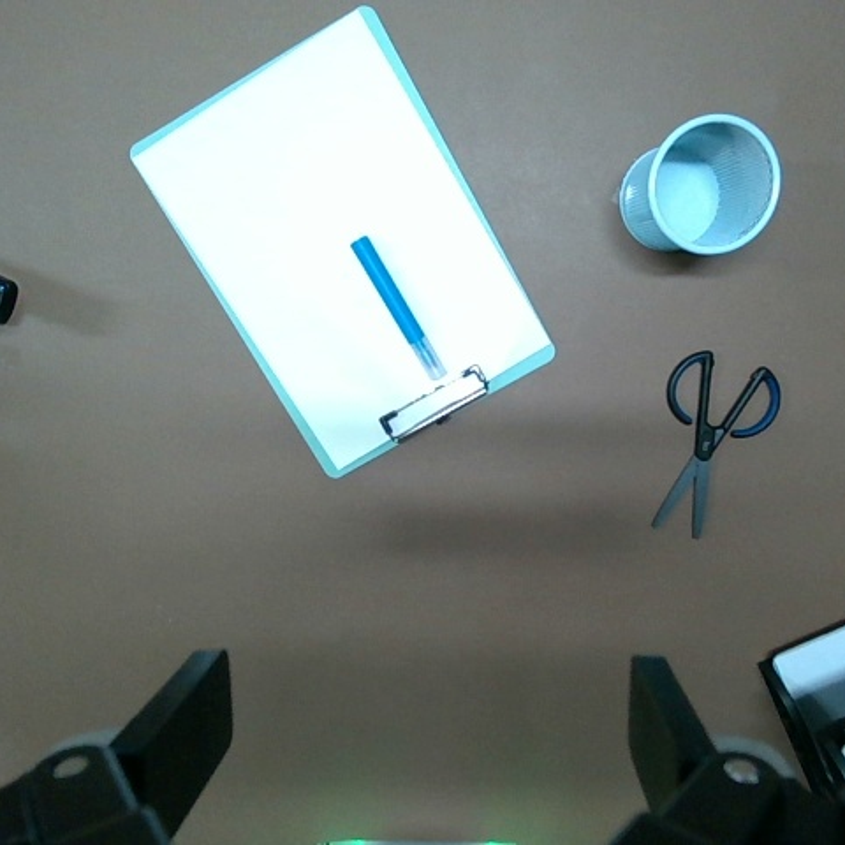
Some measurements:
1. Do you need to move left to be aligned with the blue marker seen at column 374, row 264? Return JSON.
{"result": true}
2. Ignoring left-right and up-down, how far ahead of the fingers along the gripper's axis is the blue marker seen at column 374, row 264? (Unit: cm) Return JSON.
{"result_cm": 39.6}
